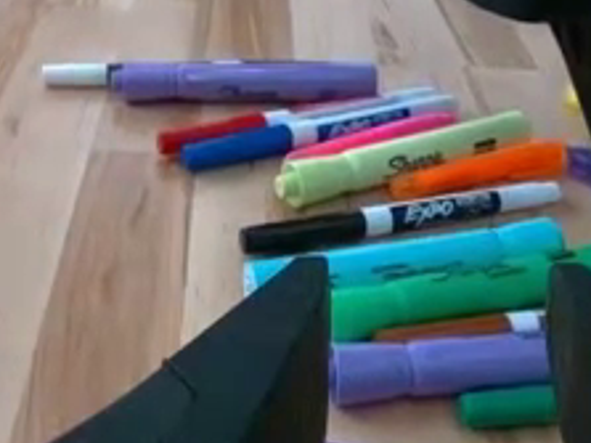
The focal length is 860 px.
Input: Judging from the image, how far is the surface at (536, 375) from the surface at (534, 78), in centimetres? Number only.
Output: 22.7
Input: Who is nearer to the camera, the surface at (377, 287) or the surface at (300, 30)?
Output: surface at (377, 287)
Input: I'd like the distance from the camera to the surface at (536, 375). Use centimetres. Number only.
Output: 27.2
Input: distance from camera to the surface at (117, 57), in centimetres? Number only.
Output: 43.8
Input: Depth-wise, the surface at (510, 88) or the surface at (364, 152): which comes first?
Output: surface at (364, 152)
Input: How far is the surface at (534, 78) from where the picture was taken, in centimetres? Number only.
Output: 45.3
